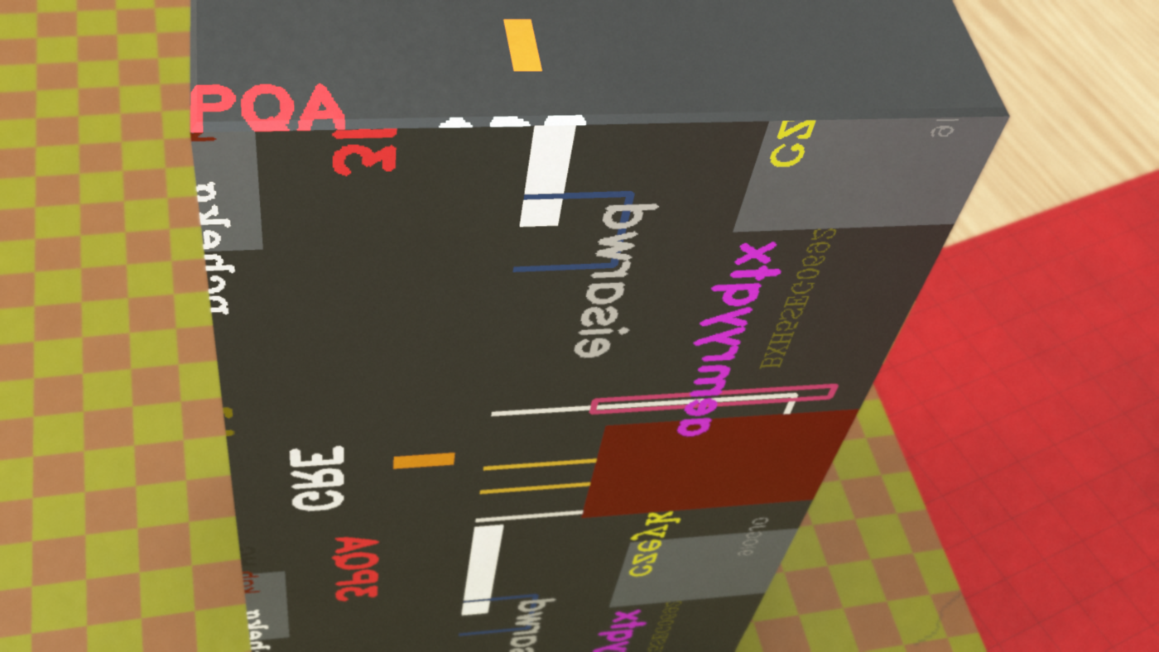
(1) Which one's further back, the surface at (997, 168) or the surface at (617, 216)?
Options: the surface at (997, 168) | the surface at (617, 216)
Solution: the surface at (997, 168)
(2) I'd like the distance from the camera to the surface at (822, 399).
Options: 0.443 m | 0.216 m
Solution: 0.216 m
(3) From where this photo was taken, how far away is the surface at (521, 181)?
Options: 0.165 m | 0.086 m
Solution: 0.165 m
(4) Which is at less depth: the surface at (202, 38) or the surface at (118, 635)?
Options: the surface at (118, 635) | the surface at (202, 38)
Solution: the surface at (202, 38)
(5) What distance is there between the surface at (202, 38) and the surface at (997, 168)?
Options: 0.722 m | 1.386 m
Solution: 1.386 m
(6) Tell me how far into the scene the surface at (863, 312) sits, measured from the camera.
Options: 0.199 m | 0.102 m
Solution: 0.199 m
